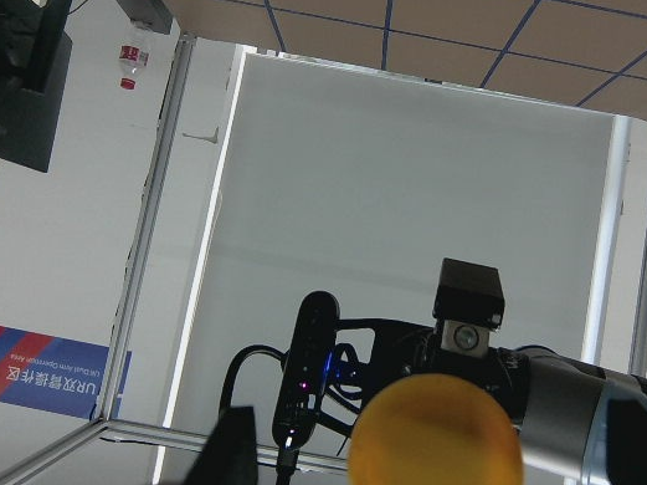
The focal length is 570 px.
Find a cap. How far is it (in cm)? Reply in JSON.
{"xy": [438, 445], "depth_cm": 13.6}
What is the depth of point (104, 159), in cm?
233.0
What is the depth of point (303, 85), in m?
2.402
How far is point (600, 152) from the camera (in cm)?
239.7
